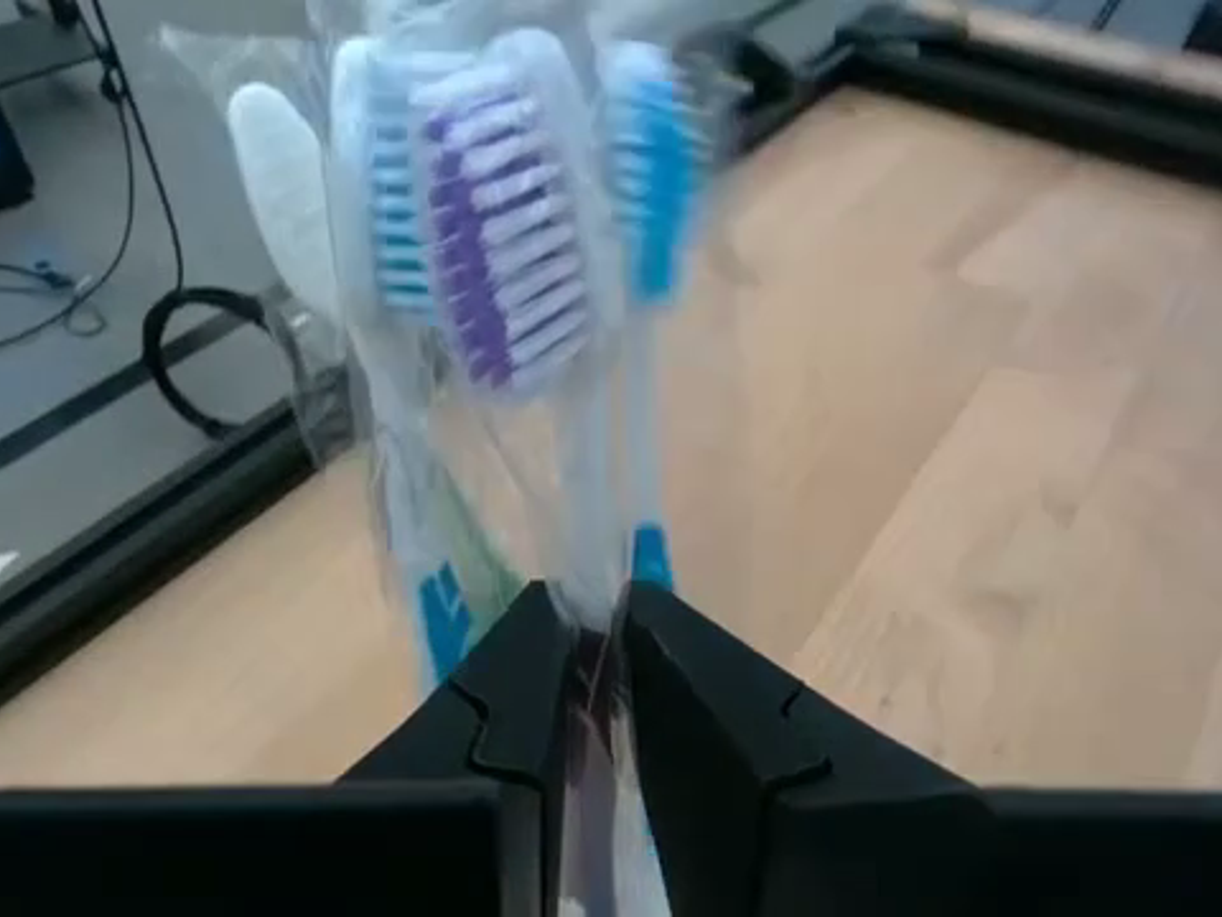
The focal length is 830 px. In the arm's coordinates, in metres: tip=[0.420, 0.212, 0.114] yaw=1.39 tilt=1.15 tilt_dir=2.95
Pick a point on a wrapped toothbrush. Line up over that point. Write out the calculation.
Wrapped toothbrush: at (507, 281)
Spot straight below the gripper: (592, 610)
Offset right in the picture ≈ -0.011 m
Offset up in the picture ≈ 0.018 m
Picture right, in the arm's axes = (cos(yaw), sin(yaw)) = (cos(1.39), sin(1.39)) = (0.180, 0.984)
Picture up, in the arm's axes = (-sin(yaw), cos(yaw)) = (-0.984, 0.180)
Move = offset right × picture right + offset up × picture up = -0.011 × (0.180, 0.984) + 0.018 × (-0.984, 0.180) = (-0.020, -0.008) m
Goal = tip + move = (0.420, 0.212) + (-0.020, -0.008) = (0.400, 0.204) m
Distance to move = √((-0.020)² + (-0.008)²) = 0.022 m
Lined up already (within 0.02 m)? 0.022 ≥ 0.02, so no
